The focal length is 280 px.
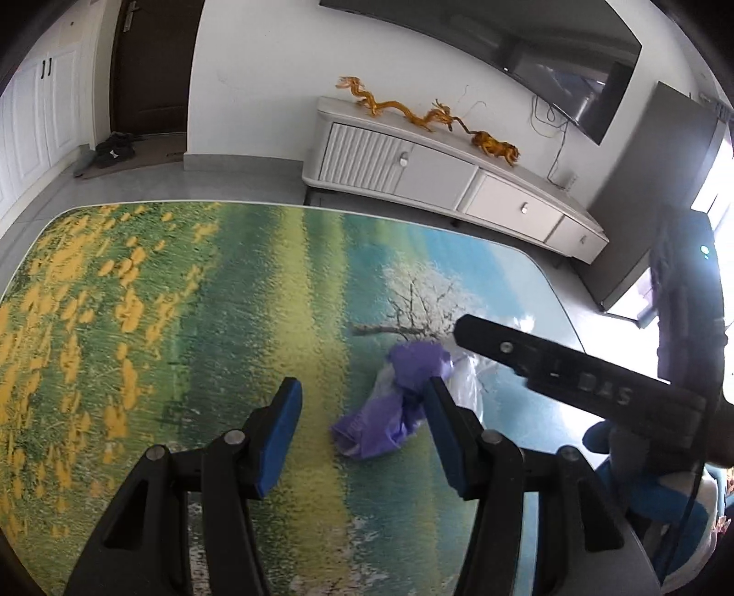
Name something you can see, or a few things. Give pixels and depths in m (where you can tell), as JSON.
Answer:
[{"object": "painted table", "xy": [184, 321], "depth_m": 0.139}, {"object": "crumpled purple plastic bag", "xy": [404, 404], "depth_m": 0.118}, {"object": "wall TV", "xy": [528, 51]}, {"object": "crumpled clear plastic bag", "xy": [468, 381]}]

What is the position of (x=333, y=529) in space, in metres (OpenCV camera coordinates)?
(-0.013, 0.099, 0.097)

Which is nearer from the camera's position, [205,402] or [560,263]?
[205,402]

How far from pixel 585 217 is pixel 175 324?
173.5 cm

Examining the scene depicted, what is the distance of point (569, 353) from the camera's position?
0.077 m

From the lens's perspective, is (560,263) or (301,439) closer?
(301,439)

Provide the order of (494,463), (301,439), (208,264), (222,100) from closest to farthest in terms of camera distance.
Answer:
(494,463) → (301,439) → (208,264) → (222,100)

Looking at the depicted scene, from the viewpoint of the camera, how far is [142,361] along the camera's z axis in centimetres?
11.6

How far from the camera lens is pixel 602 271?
133.7 cm

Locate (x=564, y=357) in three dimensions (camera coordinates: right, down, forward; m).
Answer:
(0.069, 0.017, 0.078)

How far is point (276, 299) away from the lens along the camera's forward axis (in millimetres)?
168

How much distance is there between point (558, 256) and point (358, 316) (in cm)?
183.9

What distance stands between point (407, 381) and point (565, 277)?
1833mm

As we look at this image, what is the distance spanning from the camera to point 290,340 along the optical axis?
15.3 cm

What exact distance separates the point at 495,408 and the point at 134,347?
221 millimetres

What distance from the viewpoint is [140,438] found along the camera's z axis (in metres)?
0.093

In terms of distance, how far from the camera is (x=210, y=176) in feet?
3.379

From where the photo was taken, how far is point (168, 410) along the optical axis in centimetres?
10.8
